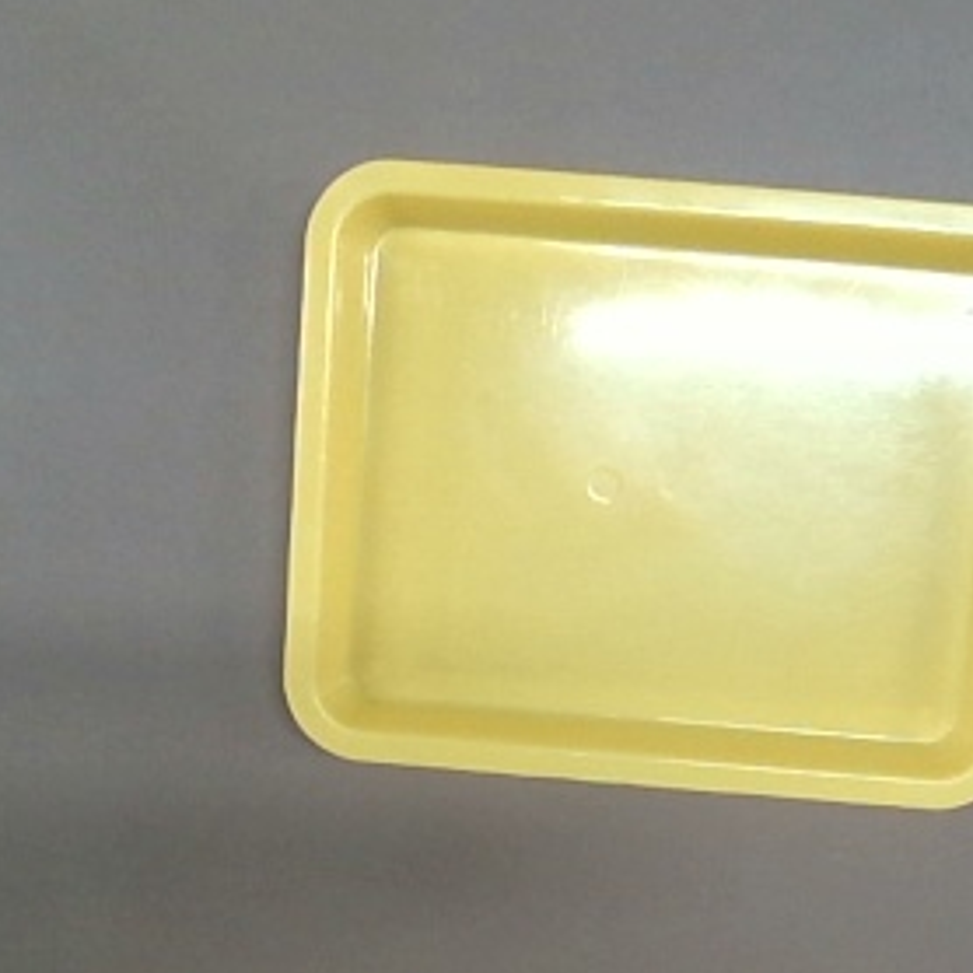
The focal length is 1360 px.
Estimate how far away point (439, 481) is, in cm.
62.4
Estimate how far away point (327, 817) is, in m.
0.648
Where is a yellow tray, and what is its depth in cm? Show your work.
Position in the image: (677, 463)
Edges: (648, 781), (698, 188)
Size in pixels = √((698 − 648)² + (781 − 188)²) = 595 px
Real size ≈ 26.0 cm
Depth = focal length × real size ÷ size in pixels = 1360 × 26.0 ÷ 595 = 59.4 cm
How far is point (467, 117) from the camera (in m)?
0.599
